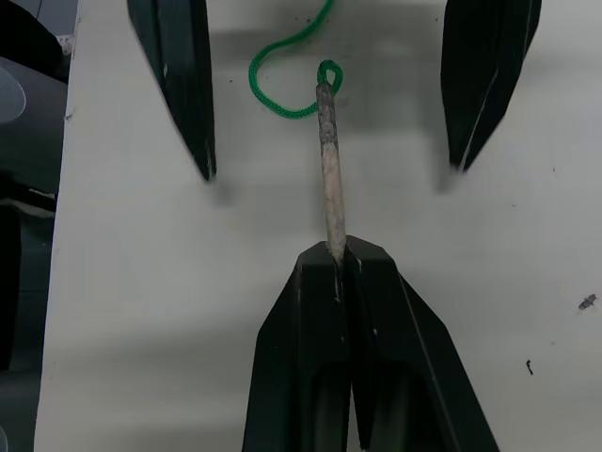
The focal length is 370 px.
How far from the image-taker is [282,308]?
2.75 inches

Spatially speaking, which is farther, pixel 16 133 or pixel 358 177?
pixel 16 133

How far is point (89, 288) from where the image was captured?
0.110m

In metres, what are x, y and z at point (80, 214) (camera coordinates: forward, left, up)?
(0.117, 0.070, 0.003)

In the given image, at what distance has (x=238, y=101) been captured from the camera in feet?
0.444

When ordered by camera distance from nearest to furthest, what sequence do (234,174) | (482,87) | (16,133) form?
(482,87) < (234,174) < (16,133)

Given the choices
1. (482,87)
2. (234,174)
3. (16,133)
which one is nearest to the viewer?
(482,87)

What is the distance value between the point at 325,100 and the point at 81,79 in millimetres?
91

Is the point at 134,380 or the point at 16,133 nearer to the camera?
the point at 134,380

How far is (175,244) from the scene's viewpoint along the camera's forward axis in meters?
0.117

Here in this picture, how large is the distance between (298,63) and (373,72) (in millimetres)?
29

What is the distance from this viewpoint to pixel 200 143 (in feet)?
0.311

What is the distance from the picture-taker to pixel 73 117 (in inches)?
5.06

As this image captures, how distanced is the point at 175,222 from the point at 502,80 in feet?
0.336

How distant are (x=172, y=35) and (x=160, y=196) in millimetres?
52

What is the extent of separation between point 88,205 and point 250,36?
3.43 inches

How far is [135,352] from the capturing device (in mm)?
107

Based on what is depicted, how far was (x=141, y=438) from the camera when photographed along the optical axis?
10.0 cm

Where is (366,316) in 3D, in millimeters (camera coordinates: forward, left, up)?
(66, -12, -17)

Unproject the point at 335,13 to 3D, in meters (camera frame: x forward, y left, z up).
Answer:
(0.148, -0.014, 0.084)

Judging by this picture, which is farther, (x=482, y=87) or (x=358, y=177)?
(x=358, y=177)

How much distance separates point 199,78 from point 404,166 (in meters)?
0.073

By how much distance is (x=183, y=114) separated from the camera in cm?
9.1
